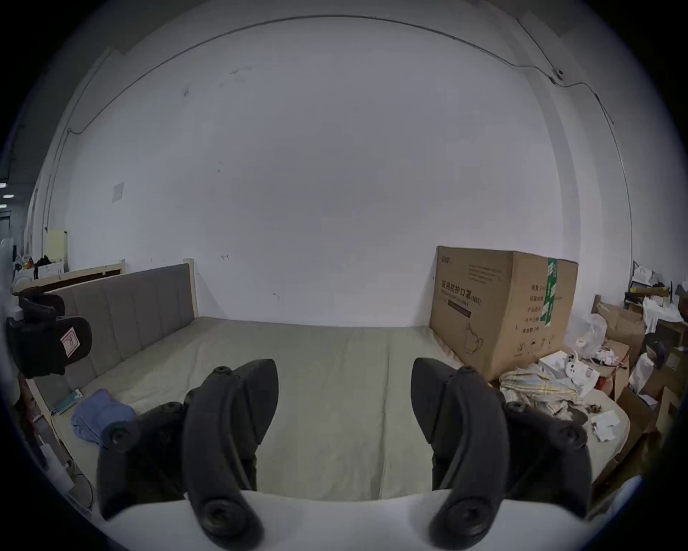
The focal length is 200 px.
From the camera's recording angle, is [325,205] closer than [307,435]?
No

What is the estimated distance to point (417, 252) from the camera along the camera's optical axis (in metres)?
1.102

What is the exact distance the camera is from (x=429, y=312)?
1.160m

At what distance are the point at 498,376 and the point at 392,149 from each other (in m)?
1.230

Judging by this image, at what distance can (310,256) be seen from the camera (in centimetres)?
109.9

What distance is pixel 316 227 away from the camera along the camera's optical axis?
1076mm

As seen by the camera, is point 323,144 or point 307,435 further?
point 323,144

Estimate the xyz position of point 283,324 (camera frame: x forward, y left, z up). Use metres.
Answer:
(1.124, 0.349, -0.283)

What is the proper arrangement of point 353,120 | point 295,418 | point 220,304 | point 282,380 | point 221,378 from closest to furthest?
point 221,378 < point 295,418 < point 282,380 < point 353,120 < point 220,304

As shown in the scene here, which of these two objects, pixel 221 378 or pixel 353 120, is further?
pixel 353 120

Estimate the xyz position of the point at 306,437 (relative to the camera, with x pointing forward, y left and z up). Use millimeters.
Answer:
(399, 92, -403)

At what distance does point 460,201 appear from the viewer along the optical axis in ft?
3.401

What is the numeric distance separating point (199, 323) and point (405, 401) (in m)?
1.175

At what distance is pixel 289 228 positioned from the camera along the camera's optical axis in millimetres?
1075

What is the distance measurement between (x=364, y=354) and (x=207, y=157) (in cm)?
149.4

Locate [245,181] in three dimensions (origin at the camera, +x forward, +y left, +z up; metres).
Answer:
(1.027, 0.575, 0.555)

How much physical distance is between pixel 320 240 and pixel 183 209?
976mm

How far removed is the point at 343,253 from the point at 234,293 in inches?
27.73

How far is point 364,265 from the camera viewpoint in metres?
1.110

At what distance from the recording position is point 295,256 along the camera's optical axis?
3.602ft

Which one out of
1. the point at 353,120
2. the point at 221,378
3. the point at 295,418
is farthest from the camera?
the point at 353,120

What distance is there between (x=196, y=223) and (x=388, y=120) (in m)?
1.347

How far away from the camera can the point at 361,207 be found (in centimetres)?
106.0
